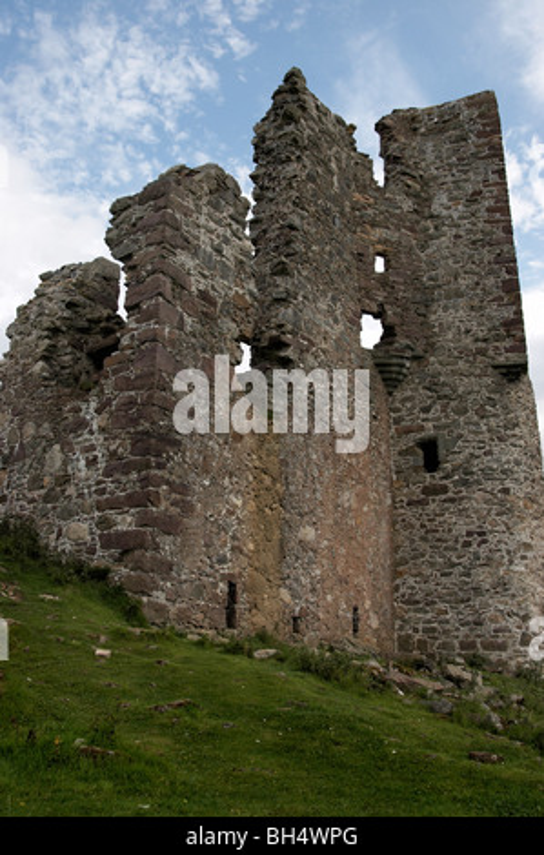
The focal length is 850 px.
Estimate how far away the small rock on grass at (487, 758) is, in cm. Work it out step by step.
Endpoints: (467, 756), (503, 759)
Physical size ≈ 30.5 cm
Size in the image = √((503 - 467)² + (759 - 756)²) = 36 px
Depth = focal length · physical size / size in the image = 850 · 30.5 / 36 = 720.1 cm
